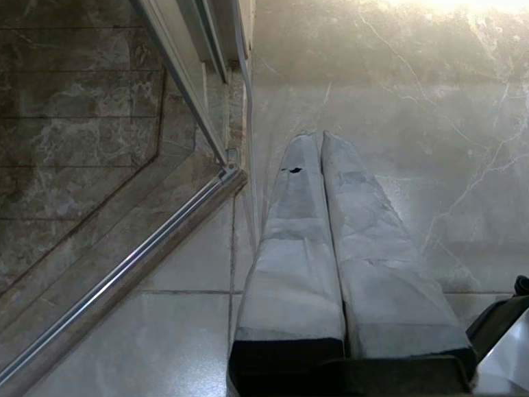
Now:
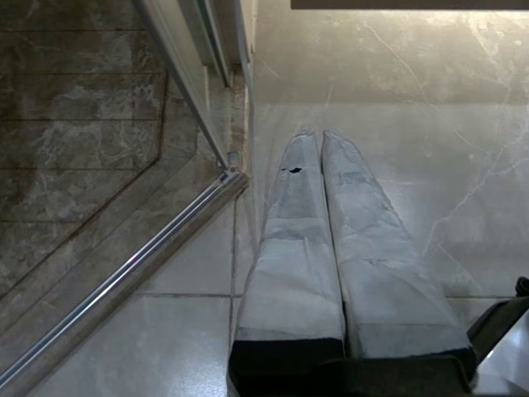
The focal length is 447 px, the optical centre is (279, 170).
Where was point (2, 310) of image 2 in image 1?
[1, 308]
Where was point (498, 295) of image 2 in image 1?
[497, 291]
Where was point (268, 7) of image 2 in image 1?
[265, 4]
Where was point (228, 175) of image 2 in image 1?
[227, 171]
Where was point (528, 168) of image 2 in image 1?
[527, 163]
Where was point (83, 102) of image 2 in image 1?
[81, 99]
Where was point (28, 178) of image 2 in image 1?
[26, 176]
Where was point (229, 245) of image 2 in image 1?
[228, 241]
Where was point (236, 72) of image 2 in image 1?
[234, 69]
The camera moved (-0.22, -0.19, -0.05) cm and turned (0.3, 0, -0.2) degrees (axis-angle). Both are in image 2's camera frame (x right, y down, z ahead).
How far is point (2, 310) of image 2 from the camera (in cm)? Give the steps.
In image 1: (1, 308)
Lens distortion: small
With the camera's turn undone = (1, 308) rotated by (-0.3, 0, 0.2) degrees = (0, 310)
Disparity in x = 0 - 2 = -2 px, too small to triangulate
Depth by eye ≈ 62.0 cm
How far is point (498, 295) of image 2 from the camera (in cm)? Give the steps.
In image 1: (497, 291)
Lens distortion: small
With the camera's turn undone = (497, 291) rotated by (-0.3, 0, 0.2) degrees = (497, 294)
Disparity in x = 497 - 498 = -1 px, too small to triangulate
Depth by eye ≈ 63.8 cm
